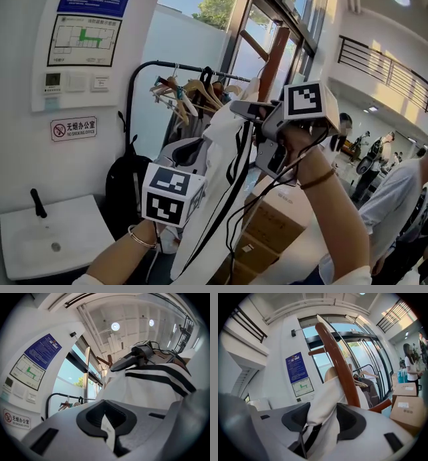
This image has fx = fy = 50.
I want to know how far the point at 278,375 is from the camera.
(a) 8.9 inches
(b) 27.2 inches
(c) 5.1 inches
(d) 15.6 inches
(b) 27.2 inches

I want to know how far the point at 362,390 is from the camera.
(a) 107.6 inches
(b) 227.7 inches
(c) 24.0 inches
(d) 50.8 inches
(c) 24.0 inches

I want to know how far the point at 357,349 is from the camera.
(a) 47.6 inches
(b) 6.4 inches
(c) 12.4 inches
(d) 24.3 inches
(a) 47.6 inches

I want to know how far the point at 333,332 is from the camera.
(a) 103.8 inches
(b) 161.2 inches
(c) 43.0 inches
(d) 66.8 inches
(c) 43.0 inches

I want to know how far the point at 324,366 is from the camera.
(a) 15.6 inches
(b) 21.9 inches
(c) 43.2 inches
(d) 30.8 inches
(c) 43.2 inches

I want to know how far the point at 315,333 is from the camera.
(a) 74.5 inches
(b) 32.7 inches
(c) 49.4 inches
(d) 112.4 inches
(c) 49.4 inches

